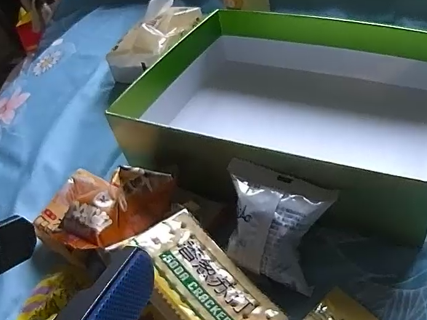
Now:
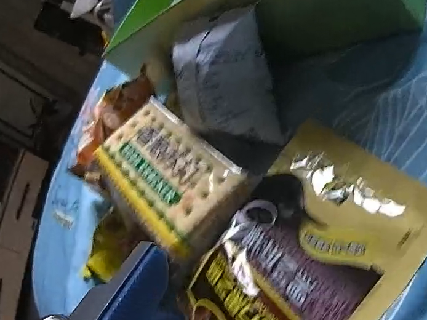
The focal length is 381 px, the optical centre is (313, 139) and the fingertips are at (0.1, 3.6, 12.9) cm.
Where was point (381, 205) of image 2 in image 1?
out of view
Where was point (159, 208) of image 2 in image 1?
out of view
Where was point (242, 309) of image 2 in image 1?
out of view
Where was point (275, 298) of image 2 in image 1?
out of view
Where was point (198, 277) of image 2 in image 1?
out of view
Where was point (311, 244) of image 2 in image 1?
out of view
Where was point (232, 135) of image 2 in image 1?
[276, 281]
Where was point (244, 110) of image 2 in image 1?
[289, 265]
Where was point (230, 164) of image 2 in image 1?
[272, 305]
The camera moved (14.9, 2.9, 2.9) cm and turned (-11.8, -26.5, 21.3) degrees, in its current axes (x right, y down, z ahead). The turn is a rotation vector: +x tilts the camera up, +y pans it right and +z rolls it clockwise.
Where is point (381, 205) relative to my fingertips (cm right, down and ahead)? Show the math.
Match in image 1: out of view, so can't triangulate
Depth by eye ≈ 14.0 cm
Right of the camera = (x - centre x) * depth / focal length = (381 - 313) * 14.0 / 381 = 2.5 cm
Down from the camera = (y - centre y) * depth / focal length = (205 - 139) * 14.0 / 381 = 2.4 cm
Offset = (right, down, depth) - fingertips = (2.5, 2.4, 14.0) - (0.1, 3.6, 12.9) = (2.4, -1.2, 1.1) cm
Is that point where the fingertips would close? maybe
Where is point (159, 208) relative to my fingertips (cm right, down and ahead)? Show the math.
Match in image 1: out of view, so can't triangulate
Depth by eye ≈ 17.6 cm
Right of the camera ≈ -7.7 cm
Down from the camera ≈ 3.4 cm
Offset = (right, down, depth) - fingertips = (-7.7, 3.4, 17.6) - (0.1, 3.6, 12.9) = (-7.8, -0.2, 4.7) cm
Is that point where the fingertips would close? no
